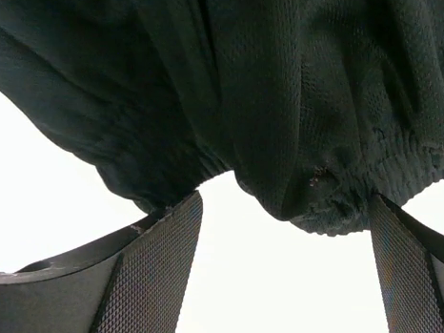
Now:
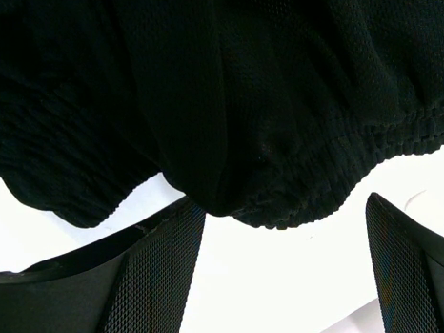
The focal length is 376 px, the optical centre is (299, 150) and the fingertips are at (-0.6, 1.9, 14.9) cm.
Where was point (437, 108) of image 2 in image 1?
out of view
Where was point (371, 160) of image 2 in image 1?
[426, 179]
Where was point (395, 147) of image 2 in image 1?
out of view
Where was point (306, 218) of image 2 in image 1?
[356, 227]
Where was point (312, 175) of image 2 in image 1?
[367, 187]
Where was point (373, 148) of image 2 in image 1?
[429, 168]
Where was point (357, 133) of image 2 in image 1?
[415, 152]
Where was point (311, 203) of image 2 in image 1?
[362, 214]
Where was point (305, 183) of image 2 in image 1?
[360, 195]
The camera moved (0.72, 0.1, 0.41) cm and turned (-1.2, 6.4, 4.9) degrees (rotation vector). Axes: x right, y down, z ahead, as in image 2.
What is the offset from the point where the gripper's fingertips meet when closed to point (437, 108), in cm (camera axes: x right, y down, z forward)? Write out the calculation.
Same point in image 1: out of view, so can't triangulate
Depth by eye ~ 13.2 cm
Right of the camera = (x - centre x) * depth / focal length = (437 - 299) * 13.2 / 376 = 4.8 cm
Down from the camera = (y - centre y) * depth / focal length = (108 - 150) * 13.2 / 376 = -1.5 cm
Offset = (right, down, depth) - fingertips = (4.8, -1.5, 13.2) - (-0.6, 1.9, 14.9) = (5.4, -3.4, -1.7) cm
Is that point where the fingertips would close? no
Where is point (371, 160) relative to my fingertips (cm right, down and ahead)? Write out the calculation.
Same point in image 1: (426, 179)
Lens distortion: too large to triangulate
Depth by eye ~ 14.0 cm
Right of the camera = (x - centre x) * depth / focal length = (371 - 299) * 14.0 / 376 = 2.7 cm
Down from the camera = (y - centre y) * depth / focal length = (160 - 150) * 14.0 / 376 = 0.4 cm
Offset = (right, down, depth) - fingertips = (2.7, 0.4, 14.0) - (-0.6, 1.9, 14.9) = (3.3, -1.5, -0.9) cm
Is that point where the fingertips would close? maybe
